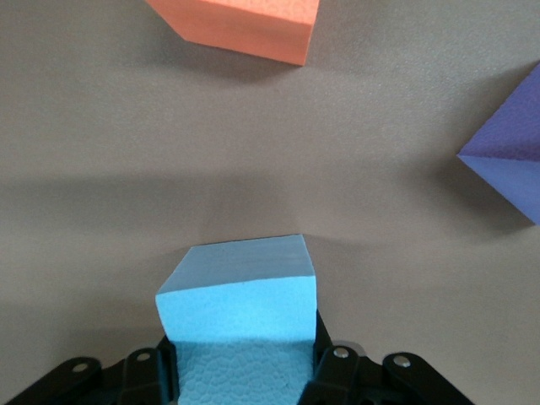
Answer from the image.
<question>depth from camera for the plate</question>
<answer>I don't see any plate in this image.</answer>
